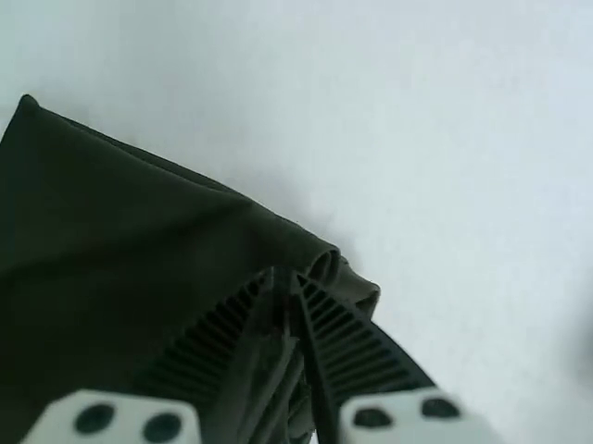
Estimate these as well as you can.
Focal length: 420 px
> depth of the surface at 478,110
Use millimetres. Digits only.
198
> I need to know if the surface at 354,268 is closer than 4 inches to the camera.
no
